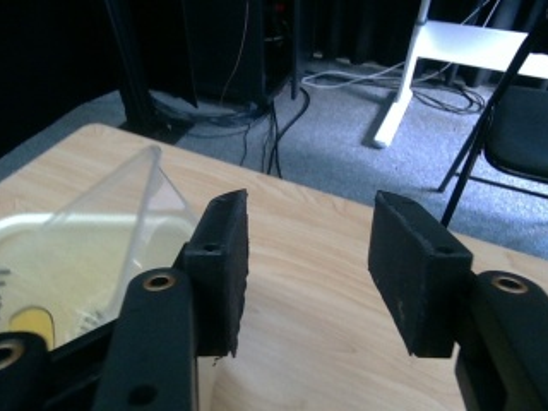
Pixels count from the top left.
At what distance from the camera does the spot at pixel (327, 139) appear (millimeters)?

1636 mm

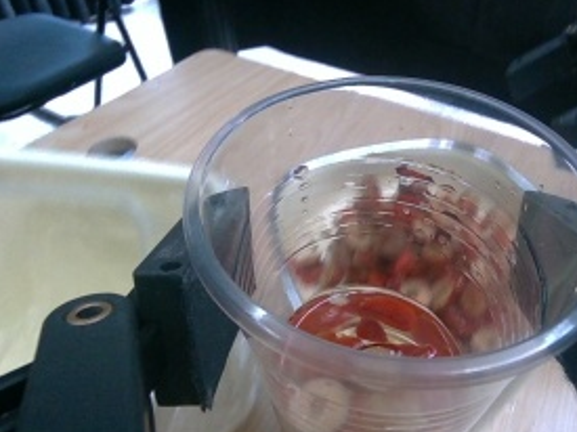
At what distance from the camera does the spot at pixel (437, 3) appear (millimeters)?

1213 mm

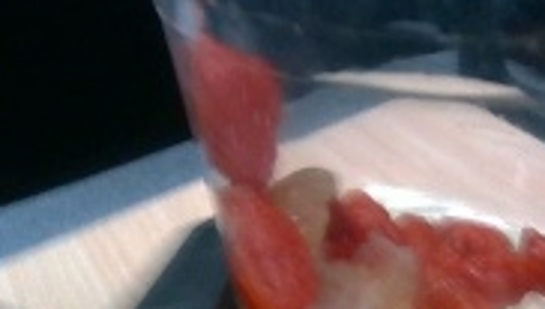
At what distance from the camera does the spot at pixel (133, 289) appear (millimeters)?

472 mm

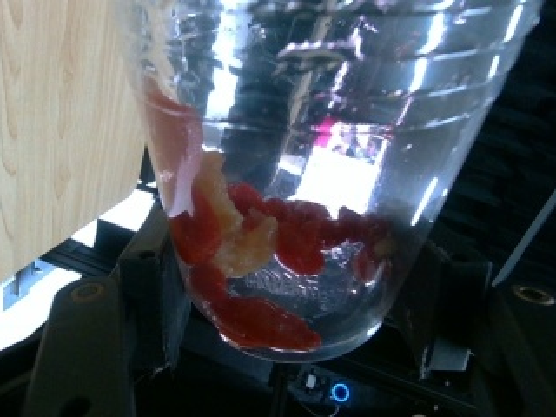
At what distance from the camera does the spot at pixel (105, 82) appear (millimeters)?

380 mm

